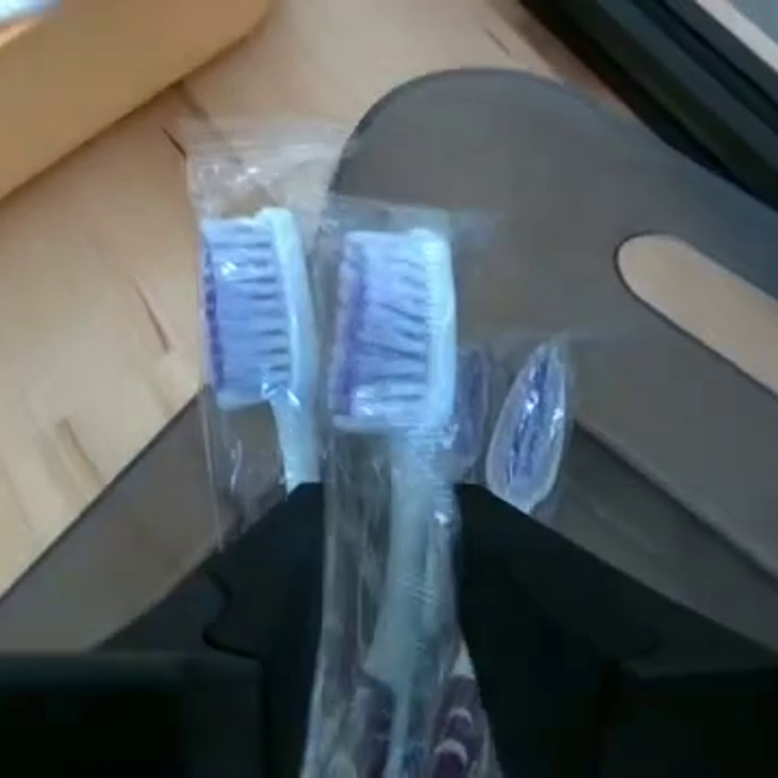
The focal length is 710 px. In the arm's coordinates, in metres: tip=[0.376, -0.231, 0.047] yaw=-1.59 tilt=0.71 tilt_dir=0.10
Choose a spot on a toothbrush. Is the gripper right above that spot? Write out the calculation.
Toothbrush: pixel (258, 299)
Where the gripper would land: (390, 510)
Error right in the image ≈ -0.019 m
Error up in the image ≈ 0.030 m
Image right, in the arm's axes = (cos(yaw), sin(yaw)) = (cos(-1.59), sin(-1.59)) = (-0.019, -1.000)
Image up, in the arm's axes = (-sin(yaw), cos(yaw)) = (1.000, -0.019)
Move = error right × image right + error up × image up = -0.019 × (-0.019, -1.000) + 0.030 × (1.000, -0.019) = (0.030, 0.018) m
Goal = tip + move = (0.376, -0.231) + (0.030, 0.018) = (0.406, -0.213) m
Distance to move = √(0.030² + 0.018²) = 0.035 m
Lined up (within 0.02 m)? 0.035 ≥ 0.02, so no
